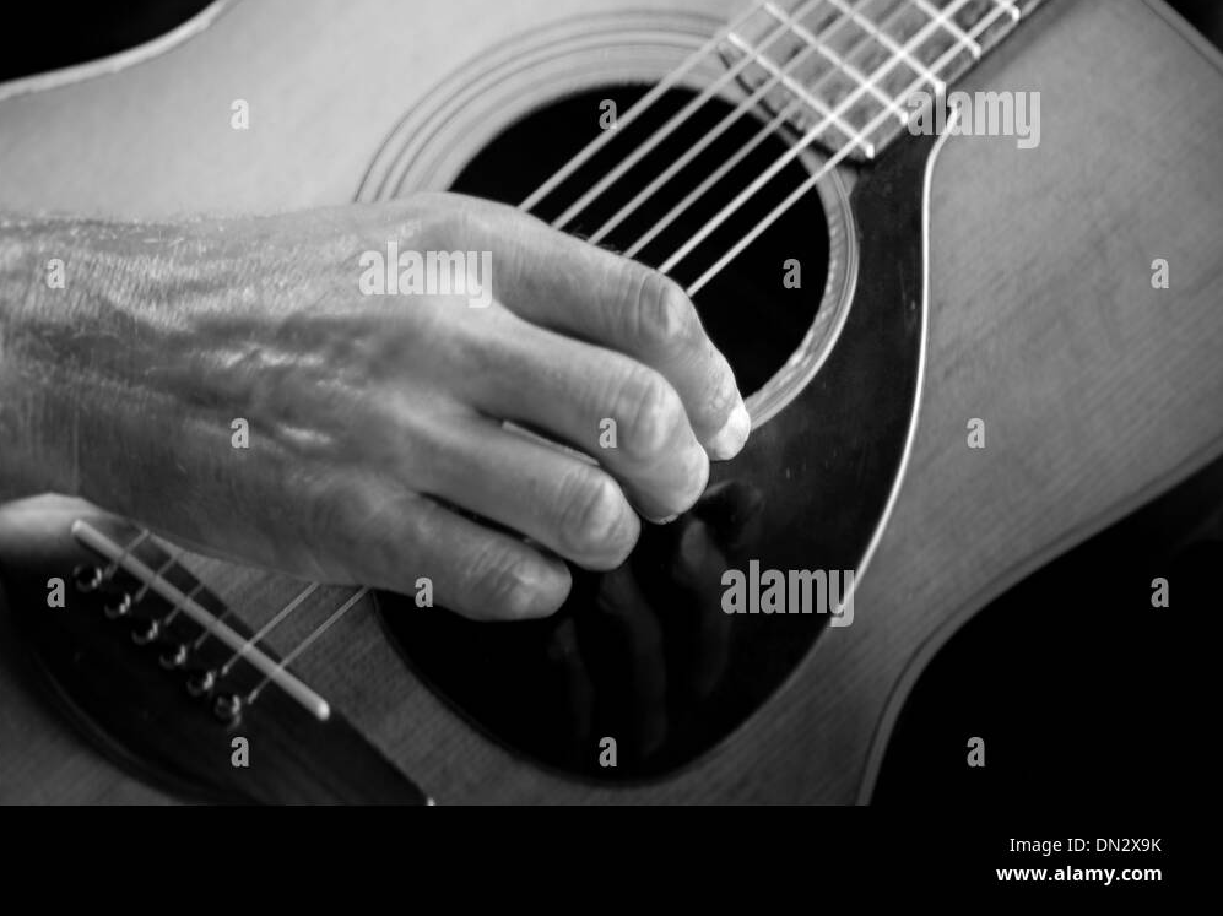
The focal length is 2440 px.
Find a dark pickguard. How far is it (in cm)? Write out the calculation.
Pixel: (746, 513)
Endpoints: (531, 757), (934, 145)
Apparent size = sqrt((934 - 531)^2 + (757 - 145)^2) = 733 px
Real size ≈ 18.7 cm
Depth = focal length * real size / apparent size = 2440 * 18.7 / 733 = 62.2 cm
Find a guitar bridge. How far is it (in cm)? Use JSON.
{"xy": [177, 672], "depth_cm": 61.4}
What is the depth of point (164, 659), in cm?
61.4
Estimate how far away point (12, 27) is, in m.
0.801
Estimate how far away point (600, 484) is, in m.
0.556
